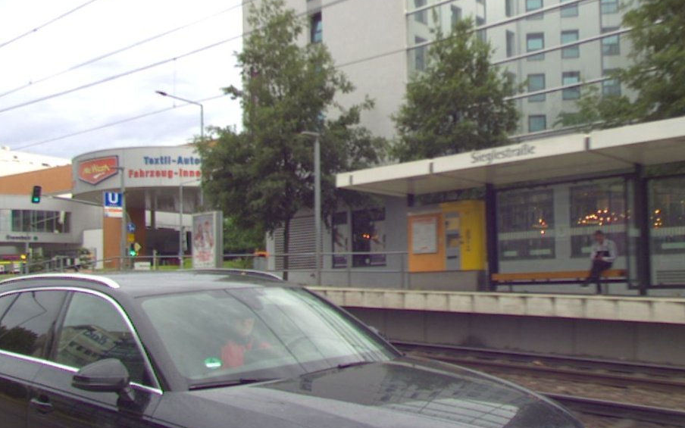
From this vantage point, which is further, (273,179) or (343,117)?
(343,117)

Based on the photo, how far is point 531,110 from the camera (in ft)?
172

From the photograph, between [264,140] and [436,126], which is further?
[264,140]

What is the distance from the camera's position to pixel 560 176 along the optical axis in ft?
52.4

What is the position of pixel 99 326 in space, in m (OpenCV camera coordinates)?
(-1.70, 0.77, 5.38)

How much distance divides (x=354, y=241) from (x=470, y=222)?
31451 mm

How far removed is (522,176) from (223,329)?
12.0m

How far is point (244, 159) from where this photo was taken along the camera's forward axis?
134 feet

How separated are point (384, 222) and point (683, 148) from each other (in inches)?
1315

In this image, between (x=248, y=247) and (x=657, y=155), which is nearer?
(x=657, y=155)

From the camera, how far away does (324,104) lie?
39.2m

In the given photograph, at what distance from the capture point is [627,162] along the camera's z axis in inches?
569

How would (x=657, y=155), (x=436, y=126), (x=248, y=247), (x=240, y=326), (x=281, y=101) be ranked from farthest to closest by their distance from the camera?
(x=248, y=247) → (x=281, y=101) → (x=436, y=126) → (x=657, y=155) → (x=240, y=326)

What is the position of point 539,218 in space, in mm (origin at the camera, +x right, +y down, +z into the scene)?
(4329, 100, 16395)

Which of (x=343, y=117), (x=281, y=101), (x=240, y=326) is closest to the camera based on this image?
(x=240, y=326)

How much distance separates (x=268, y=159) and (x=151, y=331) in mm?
31027

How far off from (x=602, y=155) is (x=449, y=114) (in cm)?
1806

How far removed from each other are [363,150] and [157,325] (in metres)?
36.0

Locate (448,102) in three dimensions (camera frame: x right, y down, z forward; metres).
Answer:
(4.45, -4.47, 31.37)

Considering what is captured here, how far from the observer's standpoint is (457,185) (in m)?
17.4

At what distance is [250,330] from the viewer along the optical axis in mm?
5143

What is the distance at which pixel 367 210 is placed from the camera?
47526 millimetres

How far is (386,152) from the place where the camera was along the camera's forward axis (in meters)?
41.0
